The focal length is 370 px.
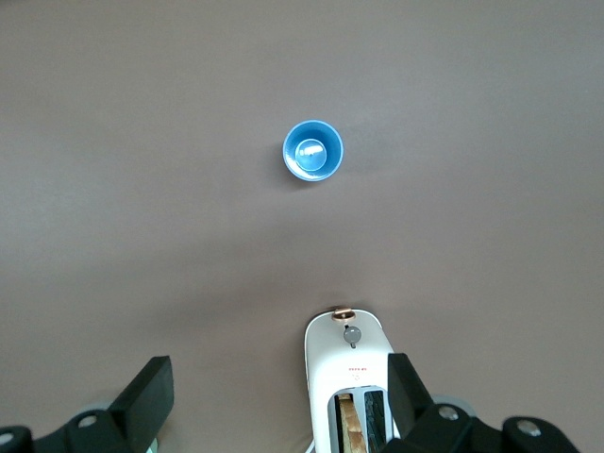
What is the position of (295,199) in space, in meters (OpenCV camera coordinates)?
(-0.014, -0.047, 0.613)

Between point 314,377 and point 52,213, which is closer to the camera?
point 314,377

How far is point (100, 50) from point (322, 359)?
59.1cm

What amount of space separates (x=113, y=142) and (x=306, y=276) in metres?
0.39

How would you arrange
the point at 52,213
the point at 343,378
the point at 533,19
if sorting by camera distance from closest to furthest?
the point at 343,378 < the point at 533,19 < the point at 52,213

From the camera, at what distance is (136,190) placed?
610 millimetres

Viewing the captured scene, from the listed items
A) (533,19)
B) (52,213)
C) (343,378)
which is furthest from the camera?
(52,213)

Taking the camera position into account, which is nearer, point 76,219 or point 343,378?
point 343,378

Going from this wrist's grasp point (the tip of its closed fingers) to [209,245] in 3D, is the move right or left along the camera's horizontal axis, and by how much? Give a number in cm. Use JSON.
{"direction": "left", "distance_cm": 15.1}

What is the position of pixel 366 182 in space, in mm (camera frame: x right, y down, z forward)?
(103, -75, 608)

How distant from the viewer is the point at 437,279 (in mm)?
633

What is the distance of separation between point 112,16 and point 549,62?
2.282 ft

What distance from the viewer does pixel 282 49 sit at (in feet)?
1.89

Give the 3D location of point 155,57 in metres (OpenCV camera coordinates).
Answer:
(-0.238, -0.272, 0.577)

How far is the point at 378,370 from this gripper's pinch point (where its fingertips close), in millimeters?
380

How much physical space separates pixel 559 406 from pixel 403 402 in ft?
2.46

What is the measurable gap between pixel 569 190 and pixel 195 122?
0.63 meters

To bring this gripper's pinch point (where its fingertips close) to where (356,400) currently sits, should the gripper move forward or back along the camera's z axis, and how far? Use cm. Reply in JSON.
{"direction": "forward", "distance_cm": 34.6}

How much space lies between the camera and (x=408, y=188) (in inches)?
23.95

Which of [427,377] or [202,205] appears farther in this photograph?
[427,377]

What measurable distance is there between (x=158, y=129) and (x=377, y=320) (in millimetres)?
483

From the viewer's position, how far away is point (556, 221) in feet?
2.02

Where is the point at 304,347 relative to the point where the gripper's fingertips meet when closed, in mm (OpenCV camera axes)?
(11, 155, 489)

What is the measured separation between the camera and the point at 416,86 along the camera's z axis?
0.58 metres

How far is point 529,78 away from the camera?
22.86 inches

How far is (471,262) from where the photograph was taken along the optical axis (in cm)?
62.8

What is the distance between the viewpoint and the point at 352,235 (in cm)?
62.1
